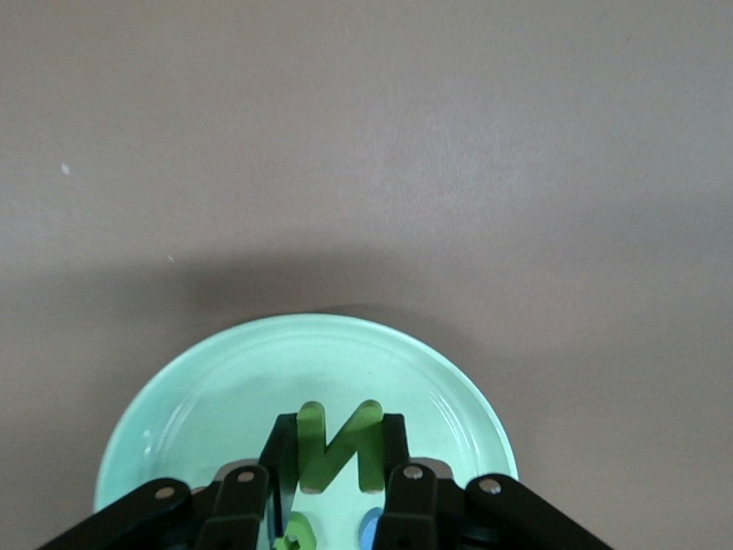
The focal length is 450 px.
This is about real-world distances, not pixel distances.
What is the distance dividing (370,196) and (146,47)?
12.5cm

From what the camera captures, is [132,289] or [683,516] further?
[683,516]

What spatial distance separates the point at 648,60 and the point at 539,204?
8.8 cm

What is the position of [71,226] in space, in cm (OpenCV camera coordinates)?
(-14.2, -2.3, 21.4)

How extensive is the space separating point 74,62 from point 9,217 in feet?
0.261

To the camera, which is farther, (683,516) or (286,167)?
(683,516)

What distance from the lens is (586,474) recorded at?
9.41 inches

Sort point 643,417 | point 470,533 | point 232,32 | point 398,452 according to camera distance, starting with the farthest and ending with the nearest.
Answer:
1. point 643,417
2. point 232,32
3. point 398,452
4. point 470,533

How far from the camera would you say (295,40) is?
20.9 centimetres

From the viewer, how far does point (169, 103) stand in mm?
209

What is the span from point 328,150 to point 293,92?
0.104 ft

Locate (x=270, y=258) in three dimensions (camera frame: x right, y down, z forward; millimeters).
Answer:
(-47, -8, 219)

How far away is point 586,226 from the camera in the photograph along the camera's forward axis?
0.224 m

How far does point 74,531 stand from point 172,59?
7.65 inches

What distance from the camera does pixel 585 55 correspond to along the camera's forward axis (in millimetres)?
215

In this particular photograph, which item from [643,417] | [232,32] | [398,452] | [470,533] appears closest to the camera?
[470,533]

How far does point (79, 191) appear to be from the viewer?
212 mm

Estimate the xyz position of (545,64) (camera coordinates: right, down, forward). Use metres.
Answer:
(0.087, -0.102, 0.214)

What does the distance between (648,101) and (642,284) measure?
9.2 cm

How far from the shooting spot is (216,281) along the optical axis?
8.64 inches

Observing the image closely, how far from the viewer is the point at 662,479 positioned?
241 mm

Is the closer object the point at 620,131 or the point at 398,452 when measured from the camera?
the point at 398,452

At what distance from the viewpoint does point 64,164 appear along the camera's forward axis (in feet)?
0.690
